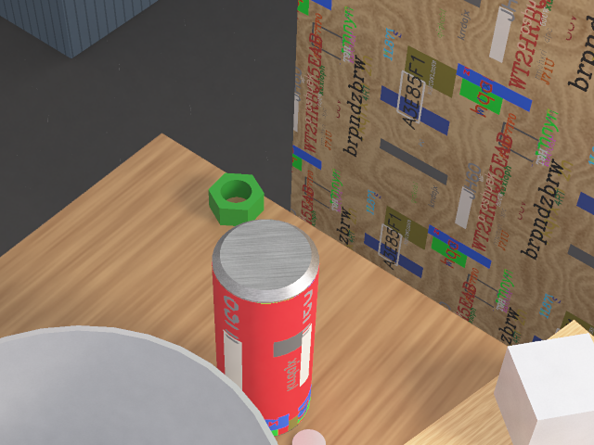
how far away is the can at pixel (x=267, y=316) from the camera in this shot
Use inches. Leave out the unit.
20.9
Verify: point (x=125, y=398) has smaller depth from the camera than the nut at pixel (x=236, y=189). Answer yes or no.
yes
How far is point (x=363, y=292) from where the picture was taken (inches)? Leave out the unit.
27.3
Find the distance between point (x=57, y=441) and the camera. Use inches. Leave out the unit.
23.3
